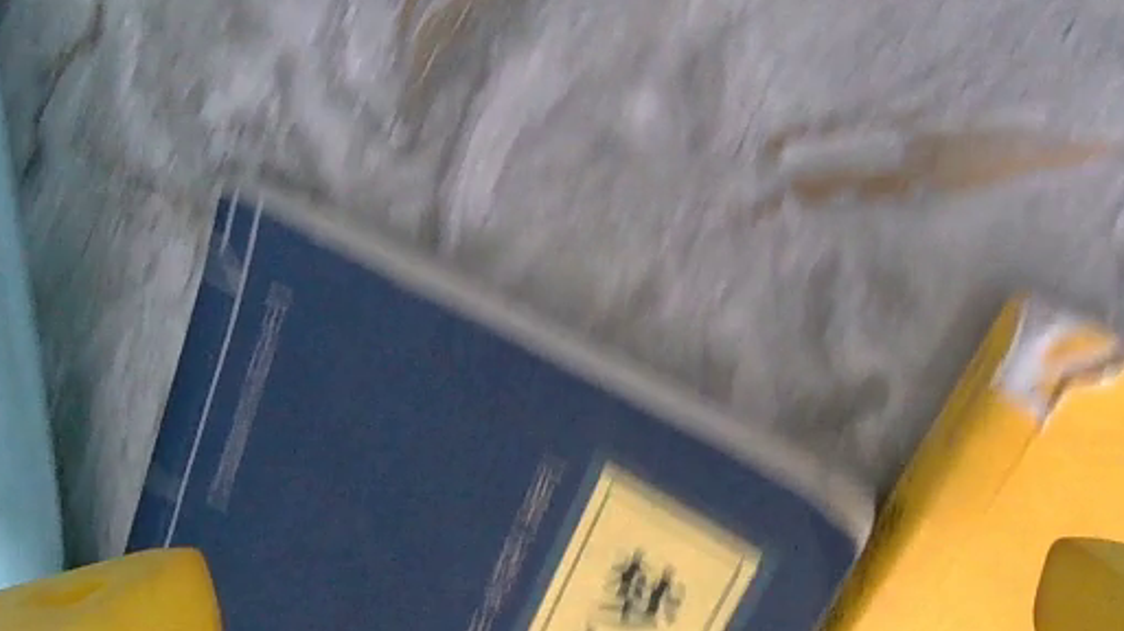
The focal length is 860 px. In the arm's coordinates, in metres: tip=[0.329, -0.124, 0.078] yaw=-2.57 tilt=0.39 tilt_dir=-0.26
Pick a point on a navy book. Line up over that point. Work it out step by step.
Navy book: at (353, 483)
Where the gripper would land: (705, 436)
Offset right in the picture ≈ -0.068 m
Offset up in the picture ≈ -0.015 m
Picture right, in the arm's axes = (cos(yaw), sin(yaw)) = (cos(-2.57), sin(-2.57)) = (-0.841, -0.541)
Picture up, in the arm's axes = (-sin(yaw), cos(yaw)) = (0.541, -0.841)
Move = offset right × picture right + offset up × picture up = -0.068 × (-0.841, -0.541) + (-0.015) × (0.541, -0.841) = (0.049, 0.049) m
Target = tip + move = (0.329, -0.124) + (0.049, 0.049) = (0.378, -0.075) m
Distance to move = √(0.049² + 0.049²) = 0.069 m
Already lined up (within 0.02 m)? 0.069 ≥ 0.02, so no
